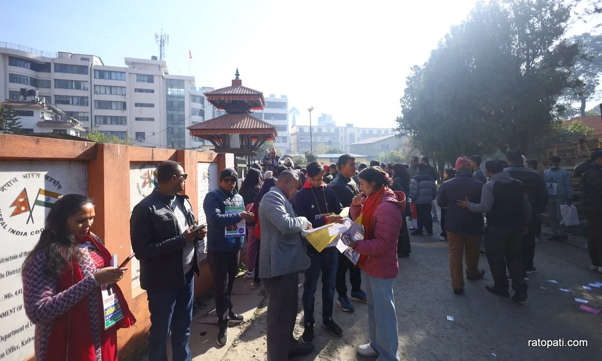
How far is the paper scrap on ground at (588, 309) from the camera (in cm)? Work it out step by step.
Opposite edges: (579, 306), (599, 312)
Real size ≈ 27.4 cm
Size in the image = √((599 − 579)² + (312 − 306)²) = 21 px
Focal length ≈ 310 px
Depth = focal length × real size / size in the image = 310 × 27.4 / 21 = 404.5 cm
